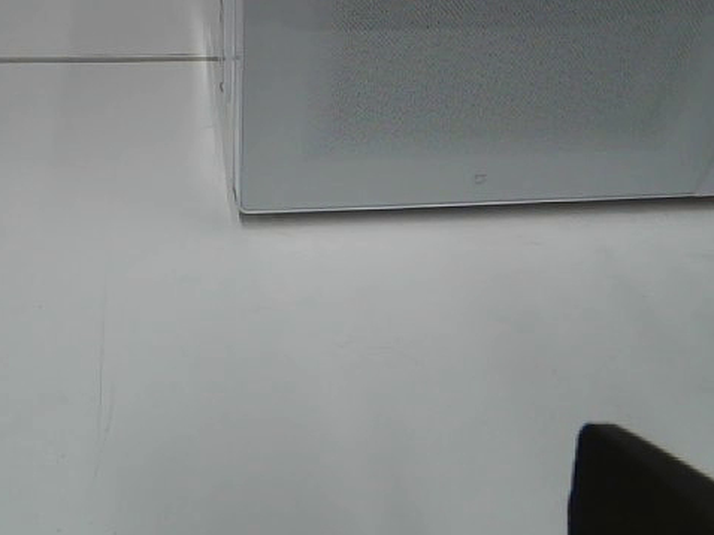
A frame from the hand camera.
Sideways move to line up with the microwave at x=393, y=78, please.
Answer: 8.6 centimetres right
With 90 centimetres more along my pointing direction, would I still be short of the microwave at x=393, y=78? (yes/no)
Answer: no
